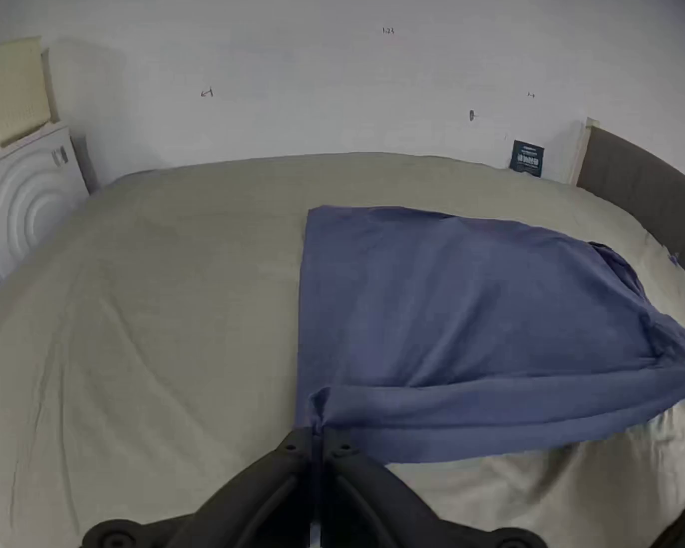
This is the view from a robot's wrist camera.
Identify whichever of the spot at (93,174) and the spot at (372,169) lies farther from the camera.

The spot at (93,174).

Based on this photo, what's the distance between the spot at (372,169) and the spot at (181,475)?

Around 77.9cm.

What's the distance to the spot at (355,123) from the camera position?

Around 95.0cm.

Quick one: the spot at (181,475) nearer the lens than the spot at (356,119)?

Yes.

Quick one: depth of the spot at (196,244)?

Around 40.9cm.

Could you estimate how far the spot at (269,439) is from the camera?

Around 18.9cm.

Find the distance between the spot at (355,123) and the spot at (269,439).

Around 102.4cm.

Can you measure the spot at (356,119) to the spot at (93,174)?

Around 117.0cm.

